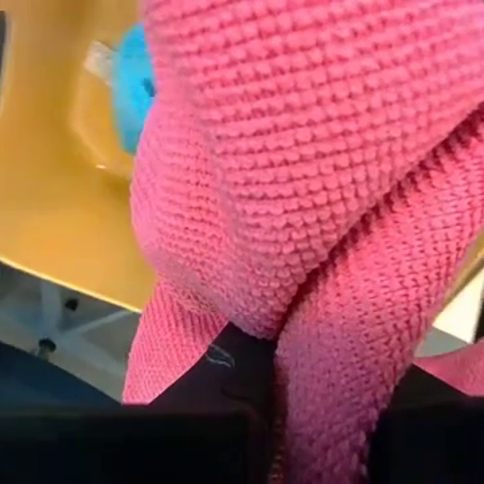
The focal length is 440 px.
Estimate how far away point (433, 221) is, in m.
0.07
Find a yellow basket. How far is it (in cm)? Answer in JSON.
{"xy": [38, 202], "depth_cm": 26.5}
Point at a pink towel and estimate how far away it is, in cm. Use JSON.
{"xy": [332, 176], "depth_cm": 6.5}
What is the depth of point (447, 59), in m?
0.06
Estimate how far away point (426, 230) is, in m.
0.07
